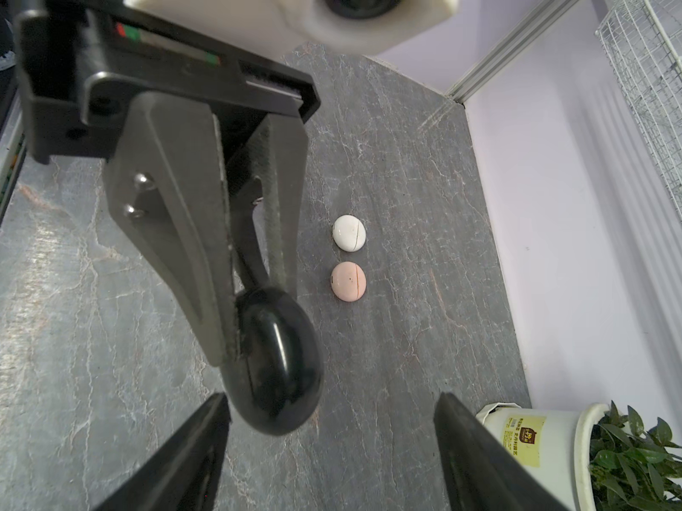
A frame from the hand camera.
point (x=284, y=333) depth	9.5 cm
depth to point (x=620, y=272)	46.0 cm
point (x=176, y=125) depth from viewpoint	8.1 cm
point (x=97, y=204) distance to camera	27.5 cm
real distance point (x=493, y=184) to point (x=620, y=272)	26.8 cm
more remote of point (x=471, y=408) and point (x=493, y=184)	Point (x=493, y=184)
